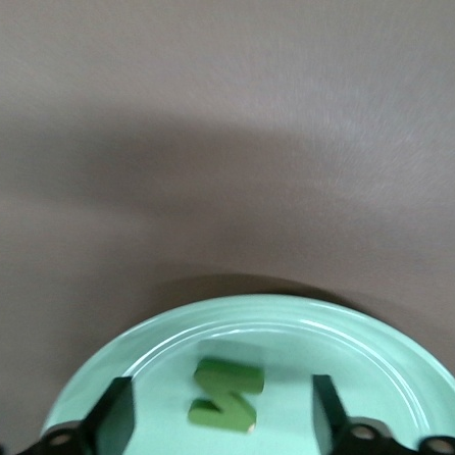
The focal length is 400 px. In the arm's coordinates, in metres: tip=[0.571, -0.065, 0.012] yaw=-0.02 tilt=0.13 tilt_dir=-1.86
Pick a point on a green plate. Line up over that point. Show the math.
Green plate: pixel (390, 382)
Where the gripper would land: (223, 380)
Error right in the image ≈ 0.073 m
Error up in the image ≈ -0.004 m
Image right, in the arm's axes = (cos(yaw), sin(yaw)) = (cos(-0.02), sin(-0.02)) = (1.000, -0.020)
Image up, in the arm's axes = (-sin(yaw), cos(yaw)) = (0.020, 1.000)
Move = error right × image right + error up × image up = 0.073 × (1.000, -0.020) + (-0.004) × (0.020, 1.000) = (0.073, -0.005) m
Target = tip + move = (0.571, -0.065) + (0.073, -0.005) = (0.644, -0.070) m
Distance to move = √(0.073² + (-0.005)²) = 0.073 m
Lined up already (within 0.02 m)? 0.073 ≥ 0.02, so no
